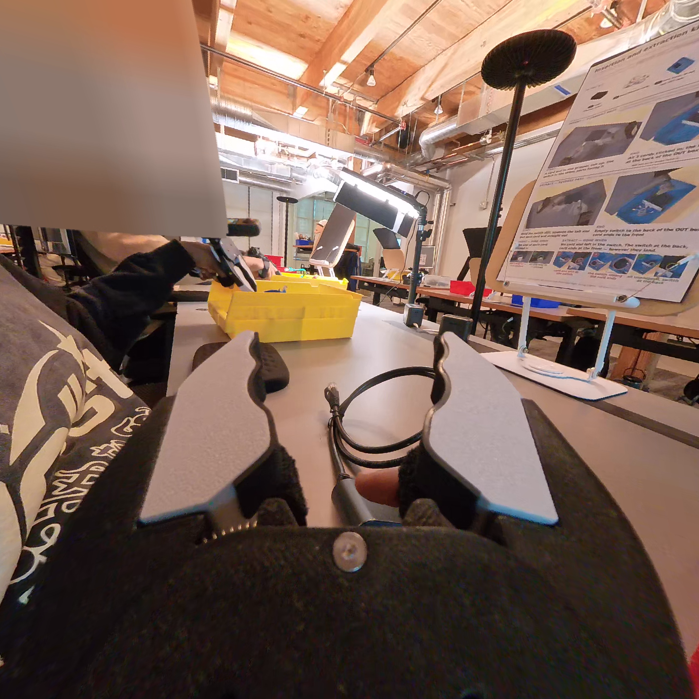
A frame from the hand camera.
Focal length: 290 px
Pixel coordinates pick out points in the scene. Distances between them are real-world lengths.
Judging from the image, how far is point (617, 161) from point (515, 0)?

3983 millimeters

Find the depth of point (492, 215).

1643 millimeters

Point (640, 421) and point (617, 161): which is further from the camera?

point (617, 161)

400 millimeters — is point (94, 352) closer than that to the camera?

yep

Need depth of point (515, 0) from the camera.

2810 millimeters

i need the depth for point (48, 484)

178 millimeters

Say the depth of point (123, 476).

65 millimeters

